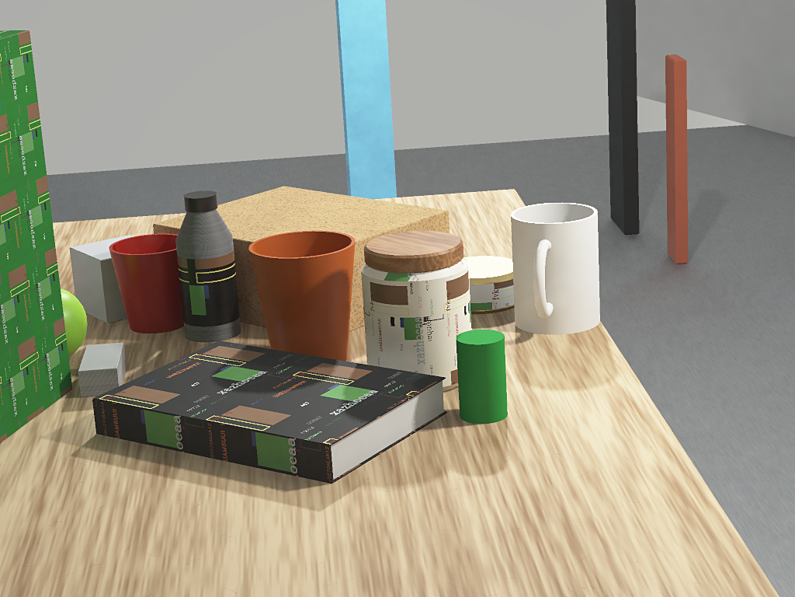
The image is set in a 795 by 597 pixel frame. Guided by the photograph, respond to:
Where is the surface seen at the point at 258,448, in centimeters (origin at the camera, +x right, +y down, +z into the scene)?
(-10.2, 11.0, 122.6)

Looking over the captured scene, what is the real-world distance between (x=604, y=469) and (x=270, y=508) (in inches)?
9.39

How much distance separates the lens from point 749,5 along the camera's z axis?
5.977m

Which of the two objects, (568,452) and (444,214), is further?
(444,214)

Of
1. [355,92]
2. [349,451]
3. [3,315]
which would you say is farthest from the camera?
[355,92]

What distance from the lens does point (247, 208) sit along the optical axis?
1.671 meters

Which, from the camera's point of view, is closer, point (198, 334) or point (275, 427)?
point (275, 427)

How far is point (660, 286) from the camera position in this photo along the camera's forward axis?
4219 millimetres

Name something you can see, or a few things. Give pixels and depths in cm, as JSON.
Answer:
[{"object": "jar", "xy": [415, 302], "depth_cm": 133.5}, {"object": "bottle", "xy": [206, 271], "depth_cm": 150.9}]

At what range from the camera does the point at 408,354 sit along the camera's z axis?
1.348 meters

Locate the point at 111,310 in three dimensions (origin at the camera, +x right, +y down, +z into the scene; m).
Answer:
(-0.274, 0.012, 1.601)

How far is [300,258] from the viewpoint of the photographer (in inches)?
54.64

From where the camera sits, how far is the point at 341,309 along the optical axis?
142.4 cm

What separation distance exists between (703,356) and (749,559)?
2.687m

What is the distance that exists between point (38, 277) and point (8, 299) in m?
0.050

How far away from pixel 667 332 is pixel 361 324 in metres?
2.413

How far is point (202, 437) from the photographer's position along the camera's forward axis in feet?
4.116

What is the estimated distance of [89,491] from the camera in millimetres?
1207
